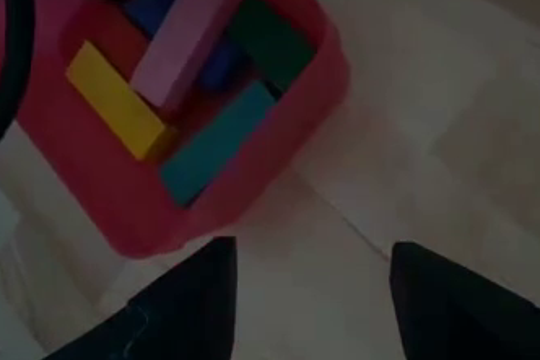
| Aim at the long pink block at pixel (x=187, y=36) image vertical direction | Up. |
| tool tip to the green block at pixel (x=191, y=170) | 160 millimetres. |
| the long pink block at pixel (x=187, y=36) ahead of fingertips along the gripper's axis | 158 millimetres. |
| the long pink block at pixel (x=187, y=36) left-right offset from the jaws | 50 millimetres to the left. |
| the red plastic tub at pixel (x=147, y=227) left-right offset from the jaws | 69 millimetres to the left. |
